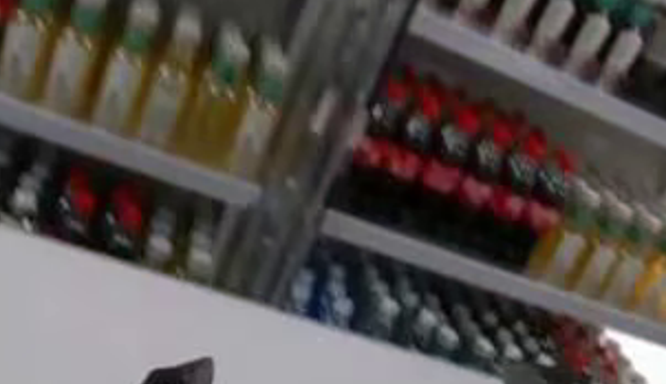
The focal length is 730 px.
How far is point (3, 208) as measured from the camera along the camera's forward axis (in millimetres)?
1098

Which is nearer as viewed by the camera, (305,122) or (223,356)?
(223,356)

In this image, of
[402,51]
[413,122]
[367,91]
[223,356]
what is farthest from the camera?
[402,51]

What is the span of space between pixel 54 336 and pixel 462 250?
0.929 meters

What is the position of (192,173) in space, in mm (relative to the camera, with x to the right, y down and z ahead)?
(-214, -29, 1109)

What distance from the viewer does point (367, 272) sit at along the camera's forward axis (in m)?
1.383

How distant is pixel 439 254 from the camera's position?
4.126 feet

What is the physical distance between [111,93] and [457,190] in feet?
1.930

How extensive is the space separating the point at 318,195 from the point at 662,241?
730 mm

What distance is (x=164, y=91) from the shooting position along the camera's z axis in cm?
108.5

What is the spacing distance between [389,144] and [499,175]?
0.216 m

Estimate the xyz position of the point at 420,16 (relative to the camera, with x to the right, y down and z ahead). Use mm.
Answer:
(134, -271, 1133)

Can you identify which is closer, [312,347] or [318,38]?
[312,347]

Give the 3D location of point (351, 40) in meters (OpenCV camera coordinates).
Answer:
(0.026, -0.212, 1.028)

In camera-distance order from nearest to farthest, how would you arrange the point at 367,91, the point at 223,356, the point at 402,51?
the point at 223,356 < the point at 367,91 < the point at 402,51

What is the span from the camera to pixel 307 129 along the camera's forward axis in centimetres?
105.4

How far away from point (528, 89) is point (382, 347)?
1.013 meters

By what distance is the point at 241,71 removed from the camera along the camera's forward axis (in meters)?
1.118

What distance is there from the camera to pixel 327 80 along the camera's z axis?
105.0cm

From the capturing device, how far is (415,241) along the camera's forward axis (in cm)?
123.9

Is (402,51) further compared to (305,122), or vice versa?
(402,51)

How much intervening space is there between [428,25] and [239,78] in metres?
0.305

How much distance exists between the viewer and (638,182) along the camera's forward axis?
65.76 inches
